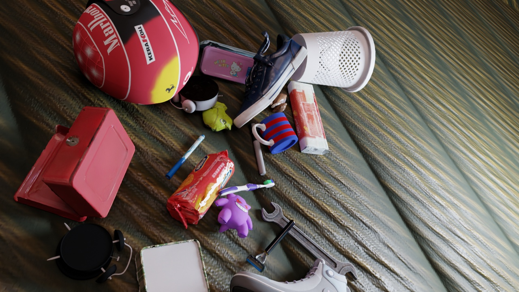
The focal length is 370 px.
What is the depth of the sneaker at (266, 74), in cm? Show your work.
Opposite edges: (279, 34), (247, 122)
Actual span across the line of sight ≈ 23.4 cm
Span in the image = √((279 − 247)² + (122 − 34)²) = 94 px
Distance = focal length × actual span / span in the image = 370 × 23.4 / 94 = 92.1 cm
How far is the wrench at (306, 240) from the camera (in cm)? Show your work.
Opposite edges: (261, 208), (356, 277)
Actual span across the line of sight ≈ 26.6 cm
Span in the image = √((356 − 261)² + (277 − 208)²) = 117 px
Distance = focal length × actual span / span in the image = 370 × 26.6 / 117 = 84.1 cm
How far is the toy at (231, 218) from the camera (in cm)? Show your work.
Opposite edges: (239, 196), (239, 237)
Actual span across the line of sight ≈ 8.6 cm
Span in the image = 237 − 196 = 41 px
Distance = focal length × actual span / span in the image = 370 × 8.6 / 41 = 77.6 cm
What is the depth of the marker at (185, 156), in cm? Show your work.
Opposite edges: (203, 134), (166, 178)
Actual span across the line of sight ≈ 12.4 cm
Span in the image = √((203 − 166)² + (178 − 134)²) = 57 px
Distance = focal length × actual span / span in the image = 370 × 12.4 / 57 = 80.5 cm
